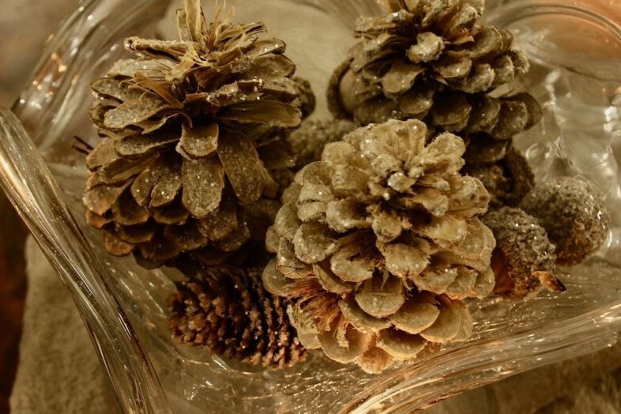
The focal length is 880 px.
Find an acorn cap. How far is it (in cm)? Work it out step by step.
Pixel: (570, 216)
Edges: (545, 182), (594, 252)
Size in pixels = √((594 - 545)² + (252 - 182)²) = 85 px
Physical size ≈ 2.6 cm
Distance from the camera = focal length × physical size / size in pixels = 880 × 2.6 / 85 = 26.9 cm
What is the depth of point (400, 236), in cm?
22.0
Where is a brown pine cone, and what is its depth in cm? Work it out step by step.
Pixel: (192, 138)
Edges: (137, 257), (248, 24)
Size in pixels = √((248 - 137)² + (257 - 24)²) = 258 px
Physical size ≈ 7.1 cm
Distance from the camera = focal length × physical size / size in pixels = 880 × 7.1 / 258 = 24.2 cm
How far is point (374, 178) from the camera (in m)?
0.216
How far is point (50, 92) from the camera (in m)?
0.324
